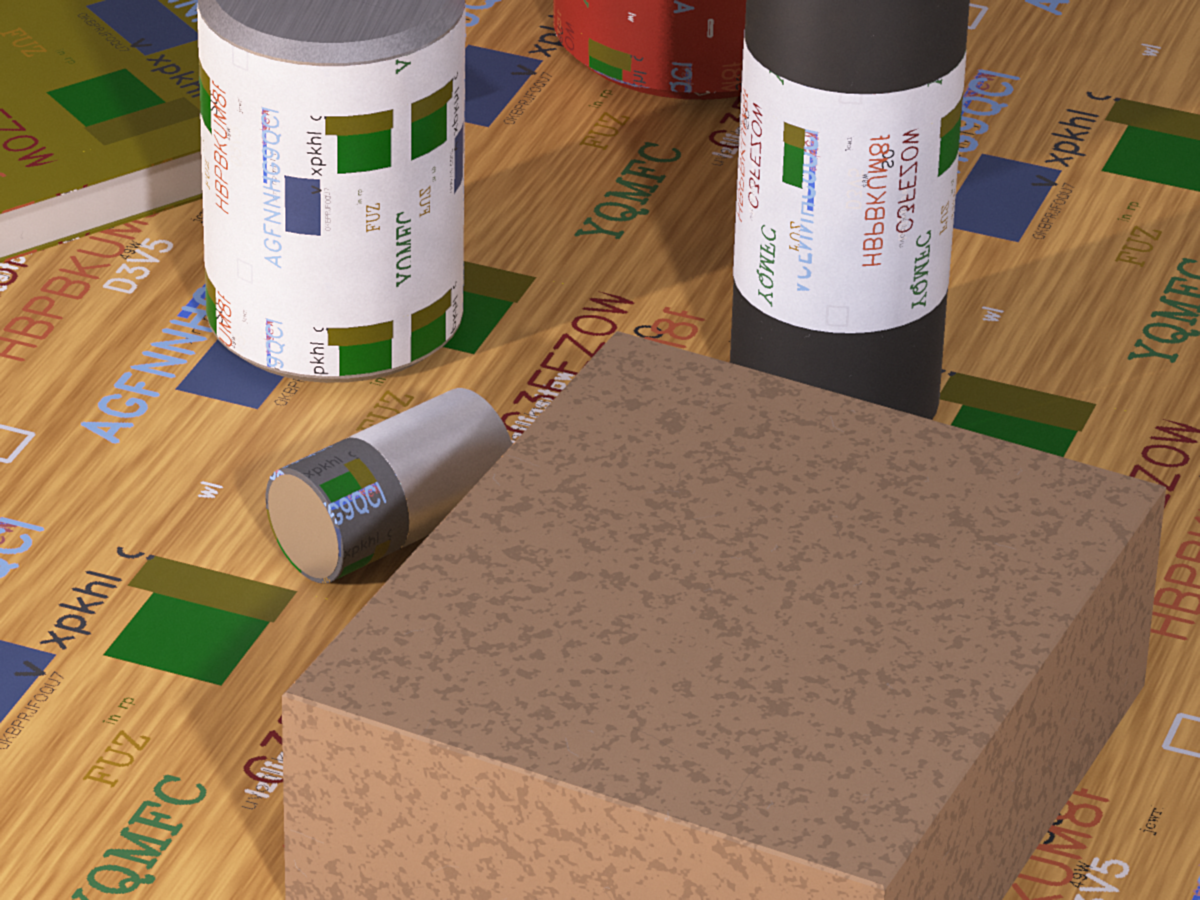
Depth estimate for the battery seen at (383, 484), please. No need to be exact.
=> Approximately 4 feet
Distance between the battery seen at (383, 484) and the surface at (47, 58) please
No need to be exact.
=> Approximately 1 foot
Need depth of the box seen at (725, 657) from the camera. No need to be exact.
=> Approximately 4 feet
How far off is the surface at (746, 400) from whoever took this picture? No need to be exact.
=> Approximately 4 feet
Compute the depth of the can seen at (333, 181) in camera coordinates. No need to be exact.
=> Approximately 4 feet
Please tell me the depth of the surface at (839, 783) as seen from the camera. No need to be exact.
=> Approximately 4 feet
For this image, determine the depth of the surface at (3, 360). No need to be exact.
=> Approximately 4 feet
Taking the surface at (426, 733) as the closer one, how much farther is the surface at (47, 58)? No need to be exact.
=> Approximately 1 foot
